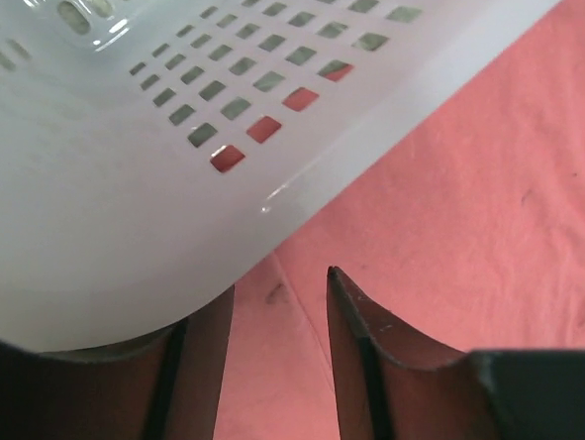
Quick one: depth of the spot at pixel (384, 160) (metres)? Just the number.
0.217
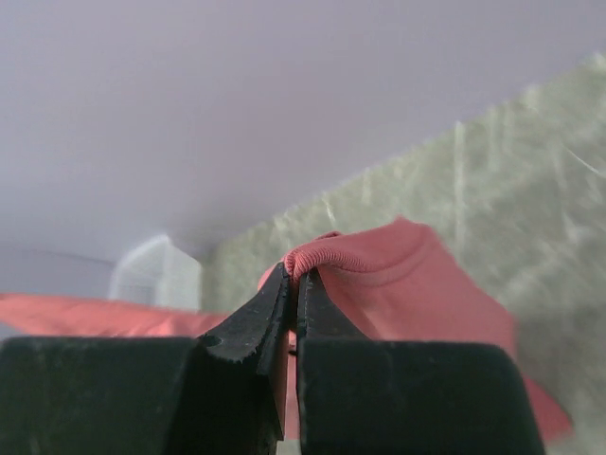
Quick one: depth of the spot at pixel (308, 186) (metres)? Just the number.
0.638
